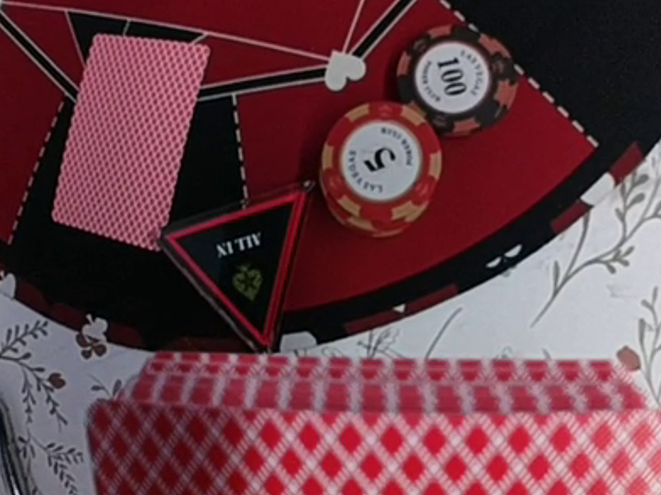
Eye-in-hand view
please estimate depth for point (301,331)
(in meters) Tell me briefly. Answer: The camera sees point (301,331) at a depth of 0.220 m.
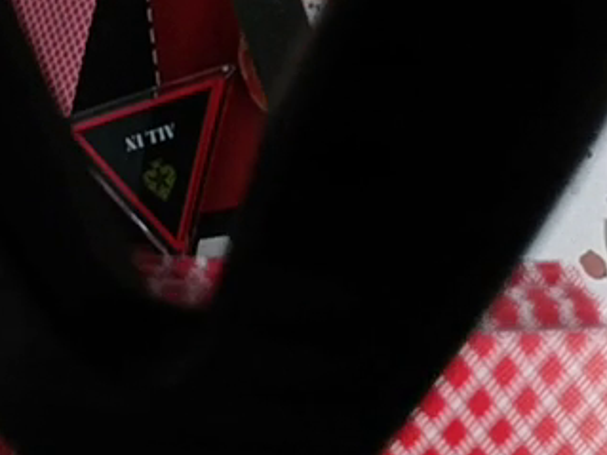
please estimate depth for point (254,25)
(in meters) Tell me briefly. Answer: The camera sees point (254,25) at a depth of 0.109 m.
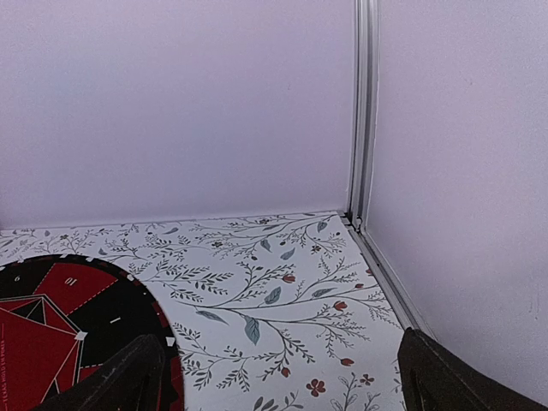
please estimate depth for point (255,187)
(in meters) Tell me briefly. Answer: The camera sees point (255,187) at a depth of 0.495 m.
